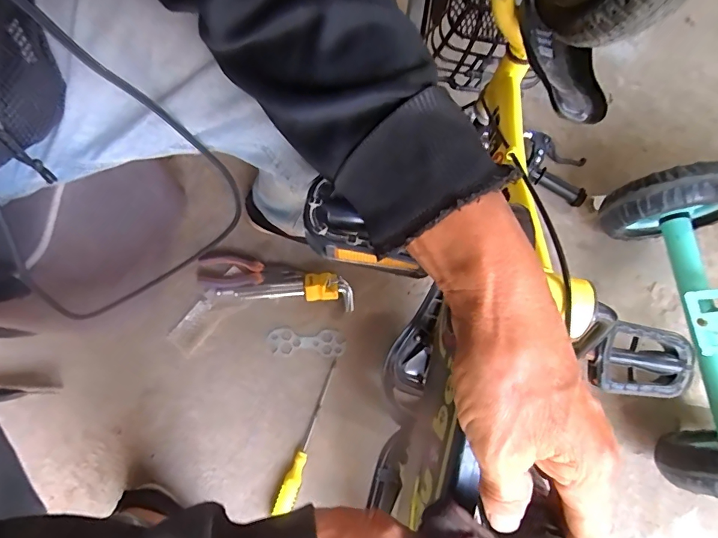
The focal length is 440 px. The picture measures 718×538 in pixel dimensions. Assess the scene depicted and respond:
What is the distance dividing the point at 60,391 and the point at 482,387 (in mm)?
746

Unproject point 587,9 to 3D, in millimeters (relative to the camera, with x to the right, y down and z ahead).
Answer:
(169, -192, 323)

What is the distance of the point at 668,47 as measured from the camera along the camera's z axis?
2.720 feet

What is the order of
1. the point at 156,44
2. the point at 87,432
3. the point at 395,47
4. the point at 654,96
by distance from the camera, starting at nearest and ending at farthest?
the point at 395,47
the point at 156,44
the point at 87,432
the point at 654,96

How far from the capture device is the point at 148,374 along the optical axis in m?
0.70

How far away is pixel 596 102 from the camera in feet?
1.28

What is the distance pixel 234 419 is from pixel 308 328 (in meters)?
0.18

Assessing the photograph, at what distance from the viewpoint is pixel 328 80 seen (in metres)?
0.22

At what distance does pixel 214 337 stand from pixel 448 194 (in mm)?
596

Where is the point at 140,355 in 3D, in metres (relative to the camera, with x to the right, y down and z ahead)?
(-0.356, 0.142, 0.712)

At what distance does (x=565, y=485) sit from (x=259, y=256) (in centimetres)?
61.6

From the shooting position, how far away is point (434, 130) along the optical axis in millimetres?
197

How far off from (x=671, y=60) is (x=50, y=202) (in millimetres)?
1033

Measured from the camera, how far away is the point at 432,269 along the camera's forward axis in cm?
21.9

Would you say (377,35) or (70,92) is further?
(70,92)

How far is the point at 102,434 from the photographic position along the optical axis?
2.189 feet

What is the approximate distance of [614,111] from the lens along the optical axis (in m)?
0.83

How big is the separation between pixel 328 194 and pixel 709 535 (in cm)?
79.5

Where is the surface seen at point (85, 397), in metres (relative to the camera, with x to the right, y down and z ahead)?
(-0.435, 0.204, 0.694)

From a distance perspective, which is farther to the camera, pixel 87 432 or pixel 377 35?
pixel 87 432

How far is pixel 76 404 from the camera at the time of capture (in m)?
0.69

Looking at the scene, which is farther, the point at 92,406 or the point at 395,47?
the point at 92,406

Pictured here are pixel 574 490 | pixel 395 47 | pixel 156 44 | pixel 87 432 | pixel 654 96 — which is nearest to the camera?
pixel 574 490
